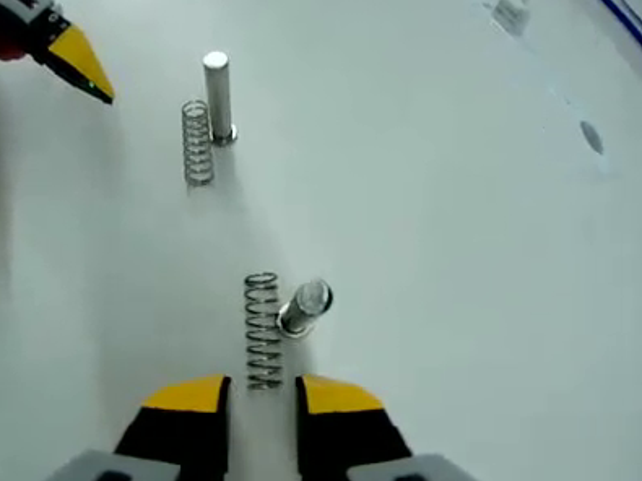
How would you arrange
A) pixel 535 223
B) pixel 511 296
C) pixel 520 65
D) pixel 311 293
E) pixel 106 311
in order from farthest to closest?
pixel 520 65 > pixel 535 223 > pixel 511 296 > pixel 106 311 > pixel 311 293

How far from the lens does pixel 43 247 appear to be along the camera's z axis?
14.0 centimetres

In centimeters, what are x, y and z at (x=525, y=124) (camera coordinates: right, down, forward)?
(18.1, -9.3, 24.5)

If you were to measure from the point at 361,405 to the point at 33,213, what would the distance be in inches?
7.60

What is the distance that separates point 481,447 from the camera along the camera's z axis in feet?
0.485

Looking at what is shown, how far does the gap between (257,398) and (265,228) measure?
8.3 centimetres

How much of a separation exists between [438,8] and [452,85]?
136mm

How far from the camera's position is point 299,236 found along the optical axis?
0.171m

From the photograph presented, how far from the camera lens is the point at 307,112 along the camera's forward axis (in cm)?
20.1

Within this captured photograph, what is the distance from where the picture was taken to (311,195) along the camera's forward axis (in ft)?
0.592

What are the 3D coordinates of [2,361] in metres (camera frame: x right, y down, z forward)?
(-0.162, 0.070, 0.113)

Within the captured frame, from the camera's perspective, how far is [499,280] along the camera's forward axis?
0.185 m

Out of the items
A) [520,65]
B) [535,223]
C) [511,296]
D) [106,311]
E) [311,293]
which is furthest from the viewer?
[520,65]

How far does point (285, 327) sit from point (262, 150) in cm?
9.8

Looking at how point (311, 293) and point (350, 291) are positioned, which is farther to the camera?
point (350, 291)

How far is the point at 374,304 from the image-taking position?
0.166 m

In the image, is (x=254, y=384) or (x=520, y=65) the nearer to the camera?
(x=254, y=384)

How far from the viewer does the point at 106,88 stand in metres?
0.132

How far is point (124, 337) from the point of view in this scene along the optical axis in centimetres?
13.6

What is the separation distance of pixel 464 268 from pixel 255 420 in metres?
0.133

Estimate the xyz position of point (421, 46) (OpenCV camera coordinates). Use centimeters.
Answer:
(9.4, -16.4, 25.4)

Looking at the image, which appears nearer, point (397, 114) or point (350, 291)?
point (350, 291)

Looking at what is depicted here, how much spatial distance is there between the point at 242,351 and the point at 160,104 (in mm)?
156
